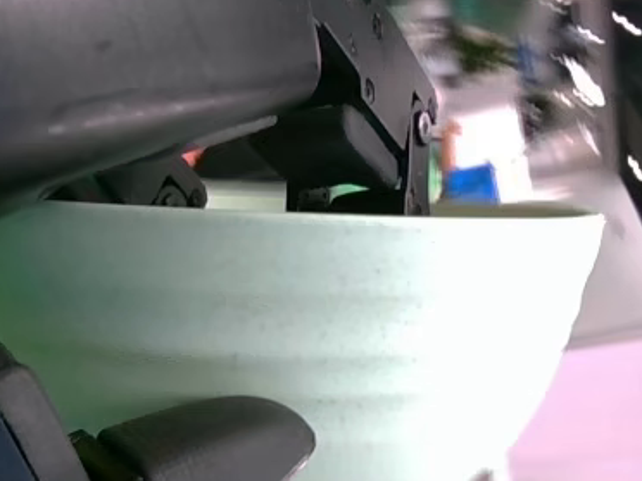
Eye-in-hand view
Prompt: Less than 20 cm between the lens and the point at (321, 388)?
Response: Yes

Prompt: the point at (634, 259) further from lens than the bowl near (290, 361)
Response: Yes

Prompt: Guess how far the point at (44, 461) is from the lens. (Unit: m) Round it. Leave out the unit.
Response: 0.07

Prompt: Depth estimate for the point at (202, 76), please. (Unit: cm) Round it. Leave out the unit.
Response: 6

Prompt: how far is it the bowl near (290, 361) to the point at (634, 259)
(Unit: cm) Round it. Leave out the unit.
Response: 139

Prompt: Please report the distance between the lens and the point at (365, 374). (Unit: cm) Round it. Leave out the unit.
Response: 10

